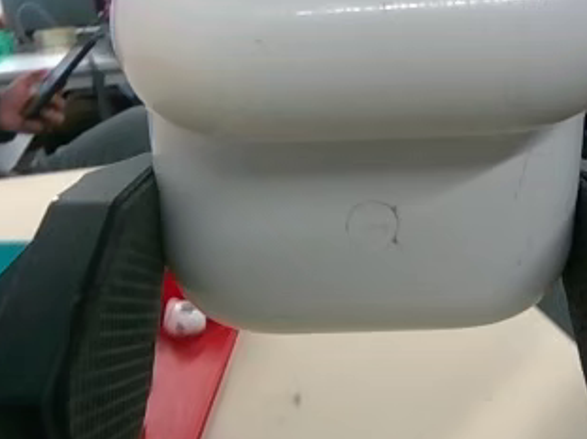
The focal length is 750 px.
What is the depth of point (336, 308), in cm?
9.0
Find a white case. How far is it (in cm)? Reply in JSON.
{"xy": [376, 119], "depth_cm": 7.7}
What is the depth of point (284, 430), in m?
0.301
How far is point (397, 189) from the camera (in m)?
0.084
